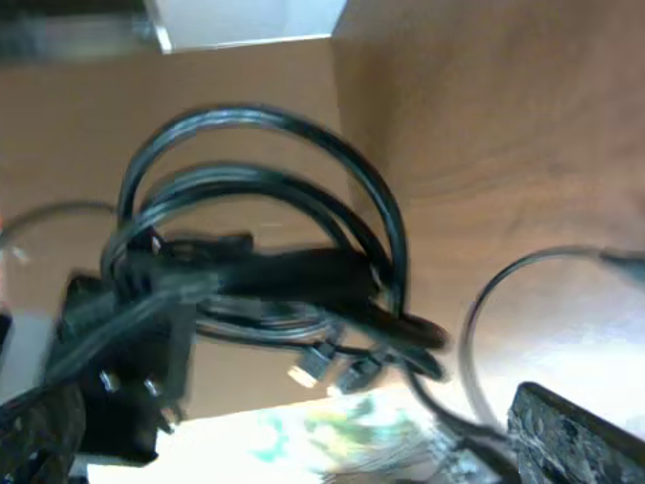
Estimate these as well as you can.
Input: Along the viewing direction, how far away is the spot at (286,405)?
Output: 39 inches
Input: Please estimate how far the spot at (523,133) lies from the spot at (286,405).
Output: 31 inches
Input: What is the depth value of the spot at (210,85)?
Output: 37 inches
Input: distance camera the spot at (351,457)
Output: 92 inches
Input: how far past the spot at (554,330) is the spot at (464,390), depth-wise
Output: 7 inches
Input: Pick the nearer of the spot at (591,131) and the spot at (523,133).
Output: The spot at (591,131)
